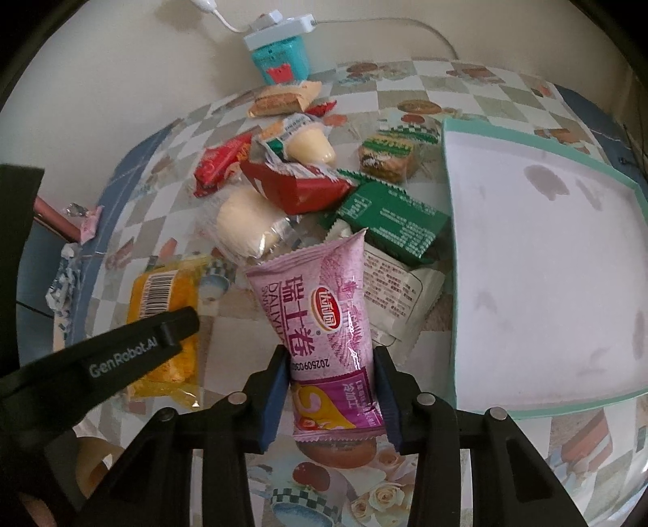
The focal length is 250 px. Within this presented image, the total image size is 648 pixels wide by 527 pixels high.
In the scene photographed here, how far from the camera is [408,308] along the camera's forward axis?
0.485 feet

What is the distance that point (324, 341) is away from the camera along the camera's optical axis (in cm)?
9.9

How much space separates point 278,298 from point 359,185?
122mm

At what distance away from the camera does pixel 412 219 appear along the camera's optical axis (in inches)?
5.84

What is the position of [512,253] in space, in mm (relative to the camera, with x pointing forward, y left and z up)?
(145, -134, 23)

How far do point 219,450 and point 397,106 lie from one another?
33.3 centimetres

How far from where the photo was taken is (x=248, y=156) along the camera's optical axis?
233 mm

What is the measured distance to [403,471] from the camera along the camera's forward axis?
0.388 feet

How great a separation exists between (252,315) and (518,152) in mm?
289

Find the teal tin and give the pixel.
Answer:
[280, 61]

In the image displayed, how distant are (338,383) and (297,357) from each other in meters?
0.020

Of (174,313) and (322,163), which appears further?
(322,163)

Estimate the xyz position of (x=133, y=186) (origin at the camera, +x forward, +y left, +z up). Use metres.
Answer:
(0.352, 0.386, 0.197)

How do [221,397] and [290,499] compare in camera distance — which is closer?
[290,499]

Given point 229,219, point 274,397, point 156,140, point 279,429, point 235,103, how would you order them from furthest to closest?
1. point 156,140
2. point 235,103
3. point 229,219
4. point 279,429
5. point 274,397

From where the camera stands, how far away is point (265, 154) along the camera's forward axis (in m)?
0.223

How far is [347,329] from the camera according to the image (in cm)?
9.9

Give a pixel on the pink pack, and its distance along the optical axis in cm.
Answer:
[324,324], 9.9 cm

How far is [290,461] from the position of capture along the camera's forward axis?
137mm
